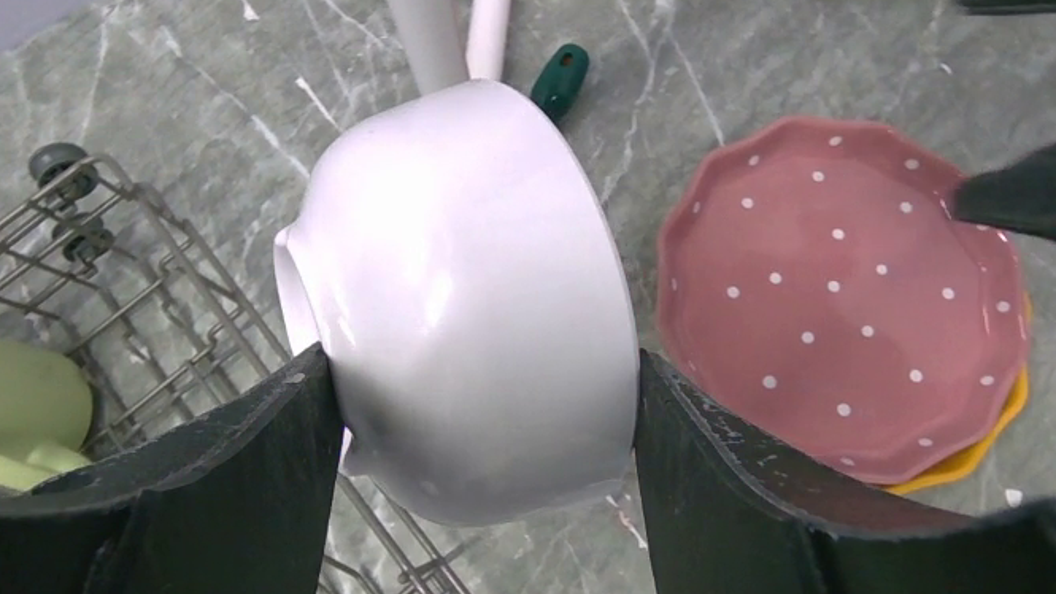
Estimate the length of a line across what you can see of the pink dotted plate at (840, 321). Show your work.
Actual span ≈ 19.2 cm
Edges: (685, 195), (1011, 389)
Span in the image = √((1011 - 685)² + (389 - 195)²) = 379 px
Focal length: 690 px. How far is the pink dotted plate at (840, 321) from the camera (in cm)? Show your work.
Distance from the camera = focal length · actual span / span in the image = 690 · 19.2 / 379 = 35.0 cm
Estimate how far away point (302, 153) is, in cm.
45.3
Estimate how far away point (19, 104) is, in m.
0.48
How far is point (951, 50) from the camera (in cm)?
44.1
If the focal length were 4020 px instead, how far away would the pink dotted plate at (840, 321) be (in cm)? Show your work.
Distance from the camera = focal length · actual span / span in the image = 4020 · 19.2 / 379 = 203.7 cm
